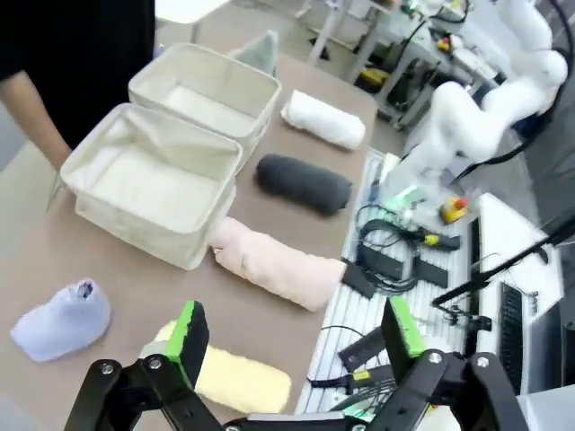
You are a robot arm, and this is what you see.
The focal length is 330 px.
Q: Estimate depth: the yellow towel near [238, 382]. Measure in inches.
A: 17.5
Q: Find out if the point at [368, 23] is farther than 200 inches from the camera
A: No
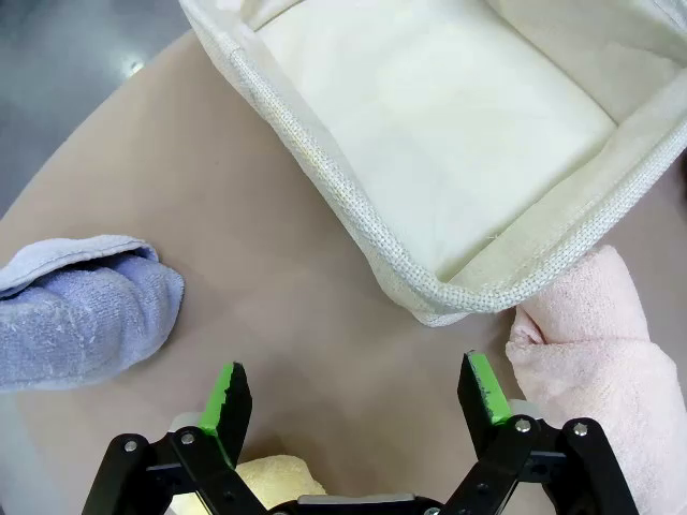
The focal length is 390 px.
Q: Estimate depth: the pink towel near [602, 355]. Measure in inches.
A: 5.7
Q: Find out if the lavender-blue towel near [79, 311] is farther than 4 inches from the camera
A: Yes
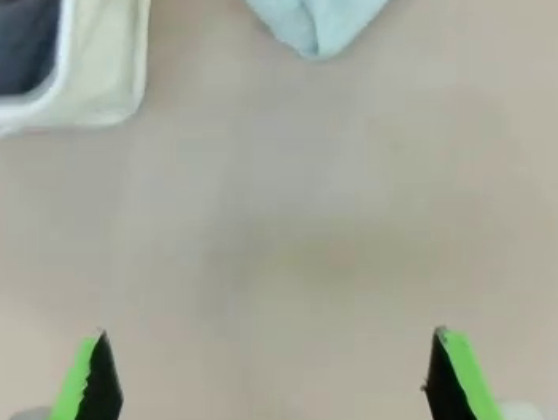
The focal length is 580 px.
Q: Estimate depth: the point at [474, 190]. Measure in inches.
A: 16.4
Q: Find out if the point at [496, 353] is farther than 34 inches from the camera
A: No
